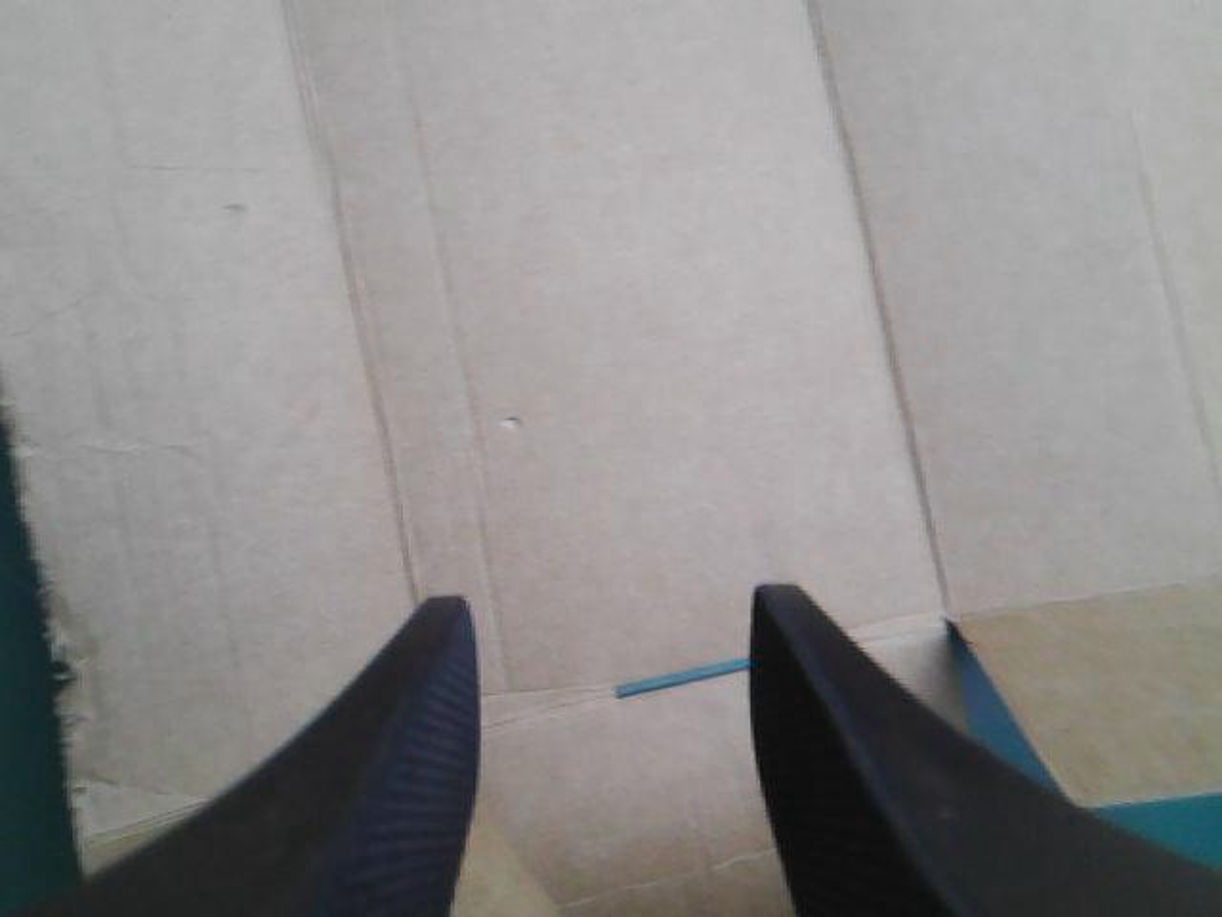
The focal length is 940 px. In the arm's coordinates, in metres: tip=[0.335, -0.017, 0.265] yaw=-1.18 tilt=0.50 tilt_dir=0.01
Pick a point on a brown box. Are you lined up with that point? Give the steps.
Brown box: pixel (631, 289)
Where the gripper would land: (494, 567)
Gap right in the image: about 0.048 m
Gap up in the image: about 0.093 m
Image right, in the arm's axes = (cos(yaw), sin(yaw)) = (cos(-1.18), sin(-1.18)) = (0.381, -0.925)
Image up, in the arm's axes = (-sin(yaw), cos(yaw)) = (0.925, 0.381)
Move = gap right * image right + gap up * image up = 0.048 * (0.381, -0.925) + 0.093 * (0.925, 0.381) = (0.104, -0.009) m
Target = tip + move = (0.335, -0.017) + (0.104, -0.009) = (0.439, -0.026) m
Distance to move = sqrt(0.104^2 + (-0.009)^2) = 0.104 m
Lined up (within 0.02 m)? 0.104 >= 0.02, so no
